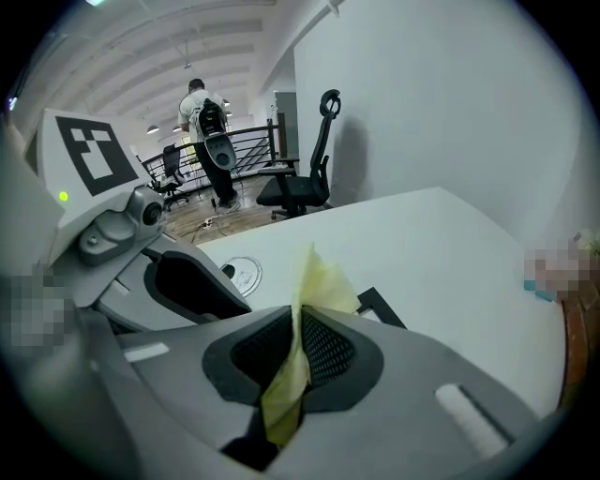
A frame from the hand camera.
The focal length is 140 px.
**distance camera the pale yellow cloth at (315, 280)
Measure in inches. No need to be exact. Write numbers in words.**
five inches

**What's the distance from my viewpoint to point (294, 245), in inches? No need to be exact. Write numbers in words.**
eight inches

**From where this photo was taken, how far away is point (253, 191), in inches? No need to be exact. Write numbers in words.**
ninety-one inches

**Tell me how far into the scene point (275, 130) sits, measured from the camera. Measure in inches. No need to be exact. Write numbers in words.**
one hundred eleven inches

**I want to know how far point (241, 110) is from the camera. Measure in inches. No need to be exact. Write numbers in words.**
one hundred seven inches

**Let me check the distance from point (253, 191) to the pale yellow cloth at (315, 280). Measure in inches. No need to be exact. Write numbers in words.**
ninety-seven inches

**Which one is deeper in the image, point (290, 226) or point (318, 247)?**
point (290, 226)

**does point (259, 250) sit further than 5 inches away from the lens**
yes

